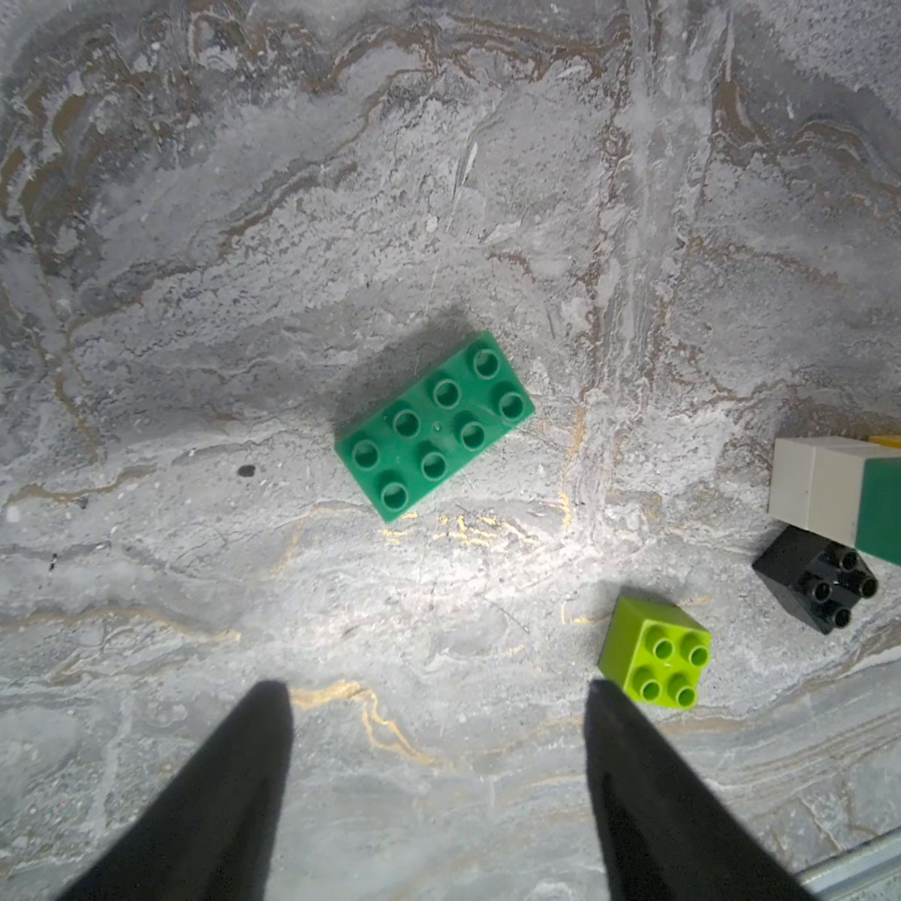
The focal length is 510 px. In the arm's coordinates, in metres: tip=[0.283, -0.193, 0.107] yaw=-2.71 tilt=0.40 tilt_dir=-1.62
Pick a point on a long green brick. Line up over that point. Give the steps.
Long green brick: at (466, 405)
Where the gripper would land: (390, 540)
Offset right in the picture ~ 0.024 m
Offset up in the picture ~ 0.048 m
Picture right, in the arm's axes = (cos(yaw), sin(yaw)) = (cos(-2.71), sin(-2.71)) = (-0.908, -0.418)
Picture up, in the arm's axes = (-sin(yaw), cos(yaw)) = (0.418, -0.908)
Move = offset right * picture right + offset up * picture up = 0.024 * (-0.908, -0.418) + 0.048 * (0.418, -0.908) = (-0.002, -0.054) m
Goal = tip + move = (0.283, -0.193) + (-0.002, -0.054) = (0.281, -0.247) m
Distance to move = sqrt((-0.002)**2 + (-0.054)**2) = 0.054 m
Lined up to begin with (within 0.02 m)? 0.054 >= 0.02, so no
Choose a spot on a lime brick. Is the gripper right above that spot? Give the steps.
Lime brick: at (656, 646)
Where the gripper would land: (390, 540)
Offset right in the picture ~ 0.102 m
Offset up in the picture ~ -0.040 m
Picture right, in the arm's axes = (cos(yaw), sin(yaw)) = (cos(-2.71), sin(-2.71)) = (-0.908, -0.418)
Picture up, in the arm's axes = (-sin(yaw), cos(yaw)) = (0.418, -0.908)
Move = offset right * picture right + offset up * picture up = 0.102 * (-0.908, -0.418) + (-0.040) * (0.418, -0.908) = (-0.109, -0.006) m
Goal = tip + move = (0.283, -0.193) + (-0.109, -0.006) = (0.174, -0.199) m
Distance to move = sqrt((-0.109)**2 + (-0.006)**2) = 0.109 m
Lined up (within 0.02 m)? 0.109 >= 0.02, so no
